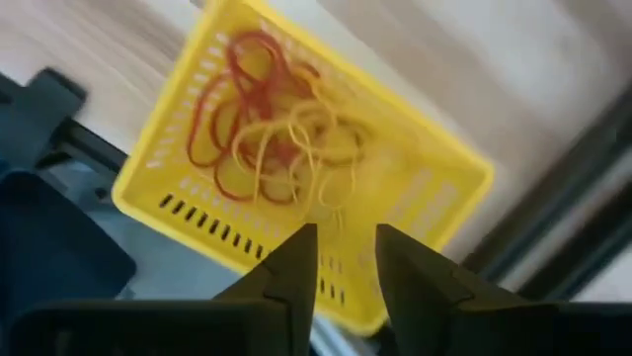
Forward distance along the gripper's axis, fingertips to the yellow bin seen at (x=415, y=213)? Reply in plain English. Measured along the approach axis, the fingertips are short of the yellow bin seen at (x=415, y=213) by 7.5 cm.
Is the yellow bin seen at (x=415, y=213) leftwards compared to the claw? No
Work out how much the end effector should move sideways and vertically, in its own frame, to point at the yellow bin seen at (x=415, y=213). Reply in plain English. The sideways and vertical offset from the gripper's axis to the yellow bin seen at (x=415, y=213) is 4.6 cm right and 2.9 cm down.
